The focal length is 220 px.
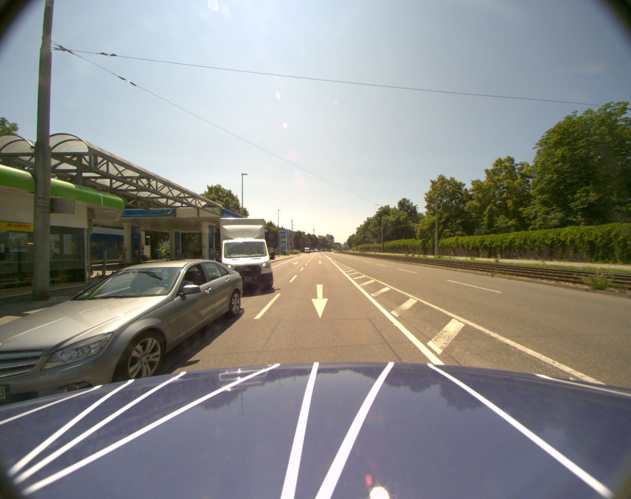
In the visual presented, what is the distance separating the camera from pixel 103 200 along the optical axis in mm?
8927

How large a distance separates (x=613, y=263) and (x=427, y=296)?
19.8m

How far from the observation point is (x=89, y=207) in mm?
8434

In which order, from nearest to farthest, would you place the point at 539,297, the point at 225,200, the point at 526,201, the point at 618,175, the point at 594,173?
the point at 539,297 → the point at 618,175 → the point at 594,173 → the point at 526,201 → the point at 225,200

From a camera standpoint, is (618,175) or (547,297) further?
(618,175)

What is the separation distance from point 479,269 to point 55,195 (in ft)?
75.9

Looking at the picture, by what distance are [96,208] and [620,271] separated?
1015 inches

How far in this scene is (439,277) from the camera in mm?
12187

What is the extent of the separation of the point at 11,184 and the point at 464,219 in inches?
1796

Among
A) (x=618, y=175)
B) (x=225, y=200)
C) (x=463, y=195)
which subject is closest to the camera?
(x=618, y=175)

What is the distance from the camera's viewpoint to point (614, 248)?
1589cm

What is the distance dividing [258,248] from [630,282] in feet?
55.5

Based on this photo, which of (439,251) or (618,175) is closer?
(618,175)

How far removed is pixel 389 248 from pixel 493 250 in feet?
123

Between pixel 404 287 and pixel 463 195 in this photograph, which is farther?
pixel 463 195

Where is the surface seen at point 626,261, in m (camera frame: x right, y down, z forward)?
(21.47, 0.66, 15.38)

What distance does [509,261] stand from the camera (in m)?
22.7

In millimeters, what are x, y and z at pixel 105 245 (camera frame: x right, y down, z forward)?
(-26770, -822, 28065)

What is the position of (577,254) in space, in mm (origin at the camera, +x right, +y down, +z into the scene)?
(21519, 179, 18307)

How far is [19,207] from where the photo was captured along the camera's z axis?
725 cm

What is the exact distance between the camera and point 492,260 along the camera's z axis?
81.6ft

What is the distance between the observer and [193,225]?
88.5 ft

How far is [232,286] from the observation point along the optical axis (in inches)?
211
